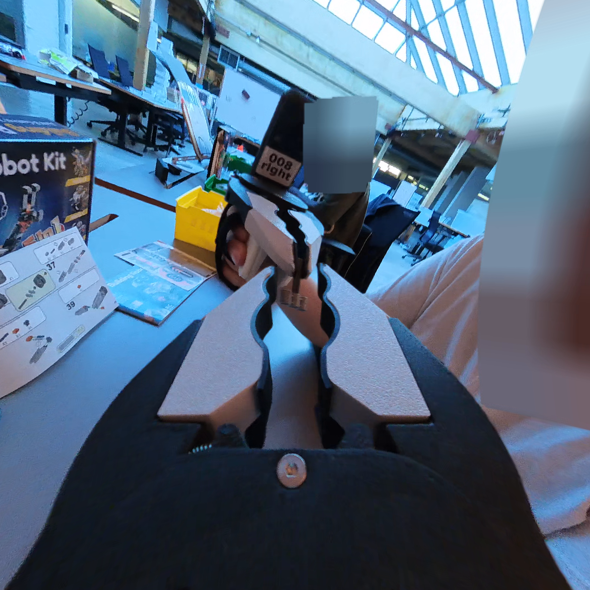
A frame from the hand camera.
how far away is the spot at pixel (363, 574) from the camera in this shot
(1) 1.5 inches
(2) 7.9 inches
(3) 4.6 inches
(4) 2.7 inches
1
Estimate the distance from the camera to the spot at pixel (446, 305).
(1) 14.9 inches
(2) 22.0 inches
1
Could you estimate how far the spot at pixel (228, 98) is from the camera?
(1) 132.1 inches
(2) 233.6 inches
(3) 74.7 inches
1
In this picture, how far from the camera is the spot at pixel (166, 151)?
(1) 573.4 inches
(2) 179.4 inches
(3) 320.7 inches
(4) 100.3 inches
2
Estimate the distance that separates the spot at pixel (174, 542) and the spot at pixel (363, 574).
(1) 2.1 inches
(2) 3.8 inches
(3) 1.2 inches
3
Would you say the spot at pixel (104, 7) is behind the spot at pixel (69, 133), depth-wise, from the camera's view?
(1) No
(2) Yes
2
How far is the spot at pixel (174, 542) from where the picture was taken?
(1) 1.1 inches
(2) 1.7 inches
2
